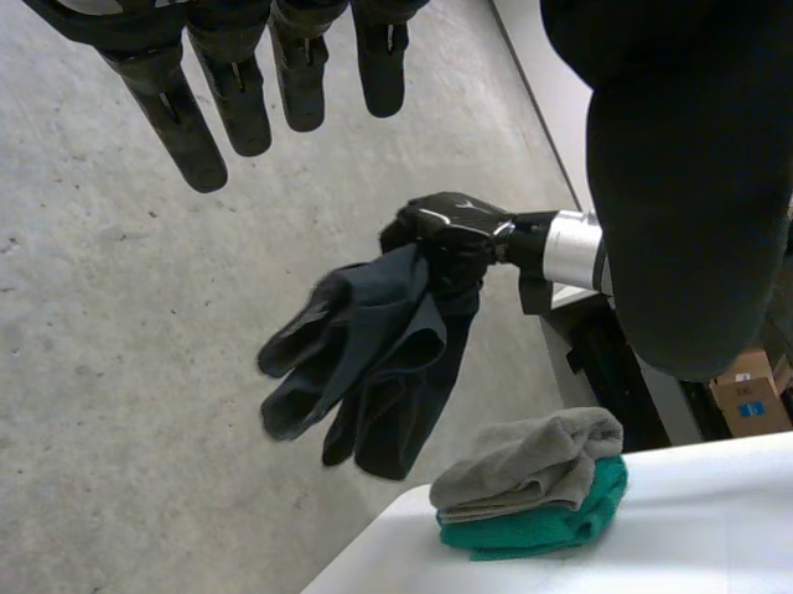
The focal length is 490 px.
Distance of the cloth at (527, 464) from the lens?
Approximately 55.0 centimetres.
